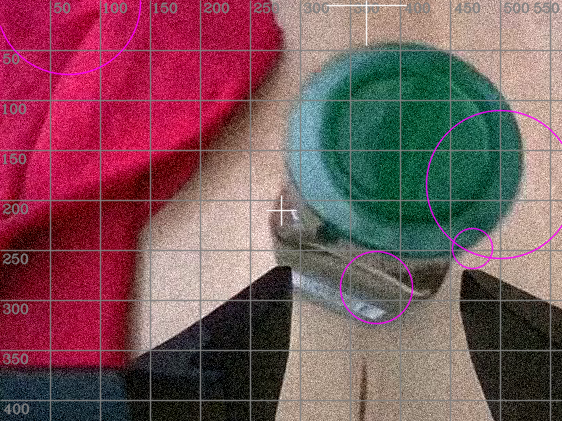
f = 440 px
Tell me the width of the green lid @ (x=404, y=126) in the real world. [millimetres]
43mm
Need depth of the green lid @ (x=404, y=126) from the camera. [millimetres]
82mm
